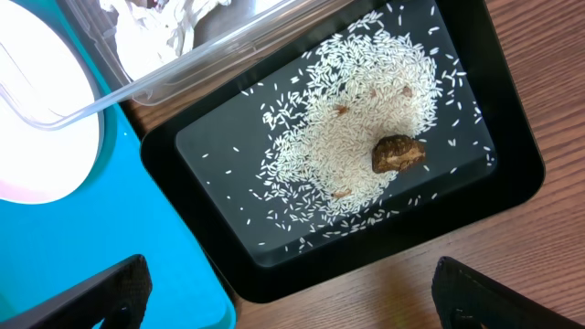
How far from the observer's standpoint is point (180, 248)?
0.317 m

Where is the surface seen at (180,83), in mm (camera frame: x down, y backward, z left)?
(-70, -259, 96)

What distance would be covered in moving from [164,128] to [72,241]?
0.198m

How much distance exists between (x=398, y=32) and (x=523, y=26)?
3.60 inches

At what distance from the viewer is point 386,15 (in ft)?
0.740

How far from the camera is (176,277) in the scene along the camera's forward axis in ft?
1.082

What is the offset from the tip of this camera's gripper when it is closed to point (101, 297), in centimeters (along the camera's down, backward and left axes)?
(-0.2, 2.3, 4.6)

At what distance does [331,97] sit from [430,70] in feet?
0.265

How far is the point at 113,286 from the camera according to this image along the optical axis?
0.251ft

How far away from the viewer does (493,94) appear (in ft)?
0.731

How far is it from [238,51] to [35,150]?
0.745 ft

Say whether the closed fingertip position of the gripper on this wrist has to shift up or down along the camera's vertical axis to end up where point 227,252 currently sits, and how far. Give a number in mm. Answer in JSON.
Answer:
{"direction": "down", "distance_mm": 52}

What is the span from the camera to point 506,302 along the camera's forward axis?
6.4 cm

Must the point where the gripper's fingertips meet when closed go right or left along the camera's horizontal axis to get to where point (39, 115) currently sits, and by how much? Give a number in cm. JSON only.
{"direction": "left", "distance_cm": 14.7}

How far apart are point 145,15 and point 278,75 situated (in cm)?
10.4

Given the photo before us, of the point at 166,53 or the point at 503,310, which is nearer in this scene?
the point at 503,310

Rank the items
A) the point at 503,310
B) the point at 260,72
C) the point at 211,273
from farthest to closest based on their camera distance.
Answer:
the point at 211,273 > the point at 260,72 > the point at 503,310

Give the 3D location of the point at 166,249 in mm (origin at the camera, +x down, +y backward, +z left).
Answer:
(93, -319, 133)

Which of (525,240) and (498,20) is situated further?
(525,240)

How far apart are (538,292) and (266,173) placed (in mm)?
291

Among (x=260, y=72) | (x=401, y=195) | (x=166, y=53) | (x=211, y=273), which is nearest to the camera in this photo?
(x=166, y=53)

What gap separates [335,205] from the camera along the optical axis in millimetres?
280

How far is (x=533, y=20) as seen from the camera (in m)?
0.219

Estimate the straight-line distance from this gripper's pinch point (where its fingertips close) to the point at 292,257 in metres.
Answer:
0.218

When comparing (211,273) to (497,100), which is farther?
(211,273)

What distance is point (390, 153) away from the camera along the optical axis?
0.758 ft

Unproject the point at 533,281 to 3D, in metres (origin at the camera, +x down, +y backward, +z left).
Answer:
(0.114, -0.285, -0.236)
